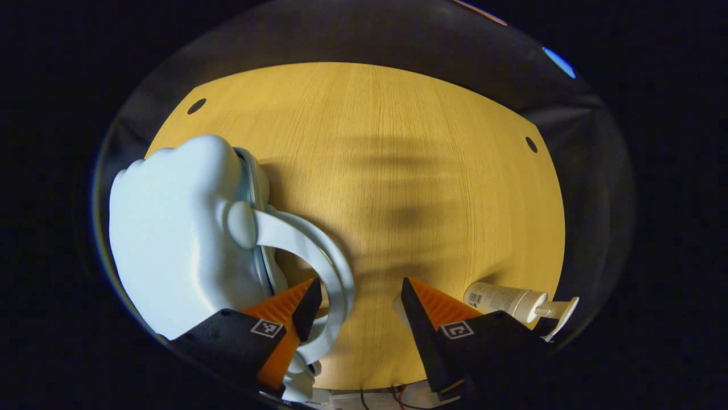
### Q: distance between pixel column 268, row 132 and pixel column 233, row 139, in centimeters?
approx. 6.3 centimeters

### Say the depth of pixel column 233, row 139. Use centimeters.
approx. 21.1 centimeters

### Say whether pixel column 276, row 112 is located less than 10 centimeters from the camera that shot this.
no

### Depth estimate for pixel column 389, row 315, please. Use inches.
approx. 7.4 inches

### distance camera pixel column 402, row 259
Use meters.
approx. 0.207 meters

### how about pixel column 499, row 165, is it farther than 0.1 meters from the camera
yes

